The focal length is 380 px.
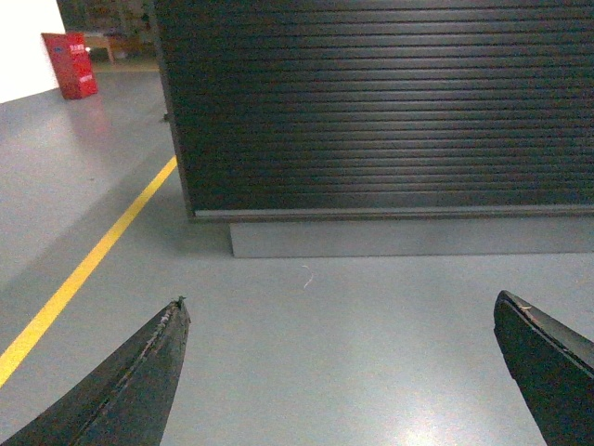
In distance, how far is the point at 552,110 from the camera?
859mm

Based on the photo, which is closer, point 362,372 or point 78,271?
point 362,372

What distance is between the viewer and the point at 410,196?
37.67 inches

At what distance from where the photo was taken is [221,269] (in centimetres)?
105.8

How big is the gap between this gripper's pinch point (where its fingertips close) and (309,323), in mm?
795

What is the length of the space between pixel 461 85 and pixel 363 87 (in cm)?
22.4

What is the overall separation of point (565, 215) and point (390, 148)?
519mm

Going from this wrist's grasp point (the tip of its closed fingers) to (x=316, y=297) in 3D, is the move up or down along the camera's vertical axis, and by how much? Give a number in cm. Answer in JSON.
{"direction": "down", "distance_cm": 14.4}

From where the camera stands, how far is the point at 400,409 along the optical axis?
692 mm

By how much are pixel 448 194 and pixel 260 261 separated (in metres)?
0.546

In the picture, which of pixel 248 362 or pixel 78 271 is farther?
pixel 78 271

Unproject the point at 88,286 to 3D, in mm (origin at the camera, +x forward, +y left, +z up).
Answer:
(1017, 593, -151)

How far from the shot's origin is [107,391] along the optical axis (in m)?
0.069

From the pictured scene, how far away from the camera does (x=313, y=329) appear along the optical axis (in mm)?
858

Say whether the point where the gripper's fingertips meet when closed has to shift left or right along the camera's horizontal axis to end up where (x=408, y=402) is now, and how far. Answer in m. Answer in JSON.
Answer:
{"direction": "right", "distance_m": 0.186}

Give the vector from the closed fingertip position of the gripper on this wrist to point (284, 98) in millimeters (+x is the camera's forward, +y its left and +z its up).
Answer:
(745, 56, 326)

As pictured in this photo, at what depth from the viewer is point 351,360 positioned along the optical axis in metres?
0.784

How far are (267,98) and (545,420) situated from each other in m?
0.851

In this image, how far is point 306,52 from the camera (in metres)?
0.804

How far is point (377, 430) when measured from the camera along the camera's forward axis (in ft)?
2.163

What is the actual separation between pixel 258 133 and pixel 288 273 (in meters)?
0.385

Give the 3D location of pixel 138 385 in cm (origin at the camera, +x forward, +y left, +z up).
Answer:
(7.6, 3.4, -3.1)

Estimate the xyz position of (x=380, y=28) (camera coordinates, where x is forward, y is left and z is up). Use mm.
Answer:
(781, -156, 428)

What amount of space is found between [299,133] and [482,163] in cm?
45.7
